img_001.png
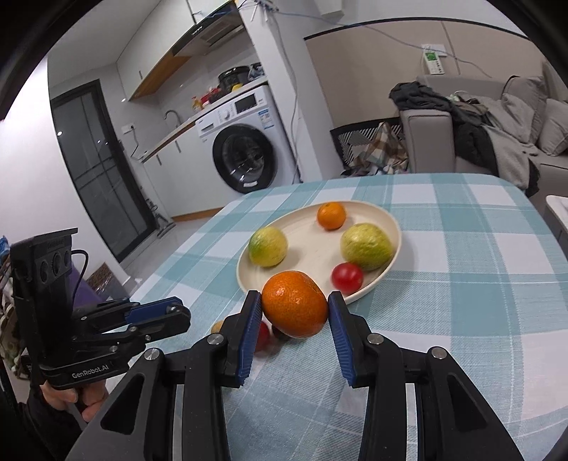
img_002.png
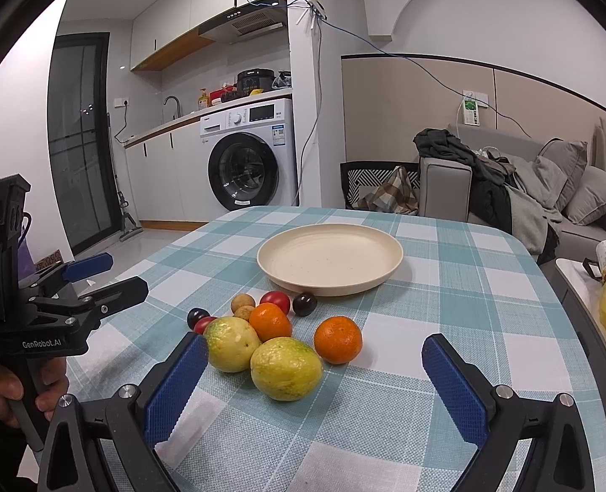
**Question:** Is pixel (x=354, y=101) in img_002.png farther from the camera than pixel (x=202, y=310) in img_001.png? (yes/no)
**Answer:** yes

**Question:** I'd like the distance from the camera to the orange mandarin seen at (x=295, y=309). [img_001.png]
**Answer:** ~115 millimeters

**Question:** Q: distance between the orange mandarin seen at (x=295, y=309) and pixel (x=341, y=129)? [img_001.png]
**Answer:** ~1717 millimeters

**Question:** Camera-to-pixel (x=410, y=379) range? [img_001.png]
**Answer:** ~65 millimeters

